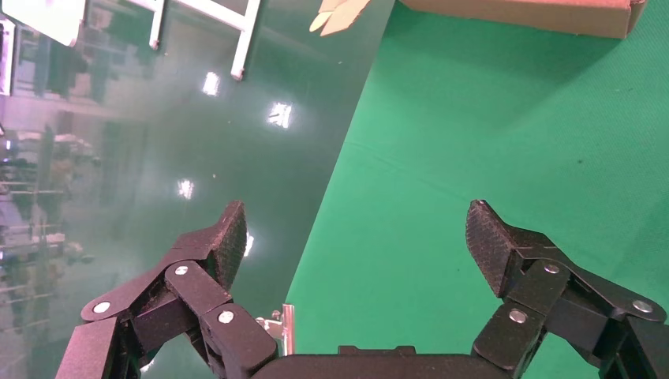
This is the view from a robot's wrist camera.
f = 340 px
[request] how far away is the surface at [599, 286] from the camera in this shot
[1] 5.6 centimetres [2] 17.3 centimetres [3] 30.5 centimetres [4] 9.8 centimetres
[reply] 4
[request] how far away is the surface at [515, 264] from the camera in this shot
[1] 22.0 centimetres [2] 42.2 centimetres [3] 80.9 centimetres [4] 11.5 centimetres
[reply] 4
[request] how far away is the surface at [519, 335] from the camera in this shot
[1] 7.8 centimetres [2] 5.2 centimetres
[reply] 1
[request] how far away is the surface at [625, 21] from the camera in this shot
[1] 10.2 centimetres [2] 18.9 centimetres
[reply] 2
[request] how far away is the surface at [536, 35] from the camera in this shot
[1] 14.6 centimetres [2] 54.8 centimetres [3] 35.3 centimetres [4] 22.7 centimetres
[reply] 4
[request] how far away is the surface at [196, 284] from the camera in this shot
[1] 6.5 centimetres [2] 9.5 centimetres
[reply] 2
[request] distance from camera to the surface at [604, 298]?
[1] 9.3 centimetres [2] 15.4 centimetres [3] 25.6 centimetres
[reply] 1
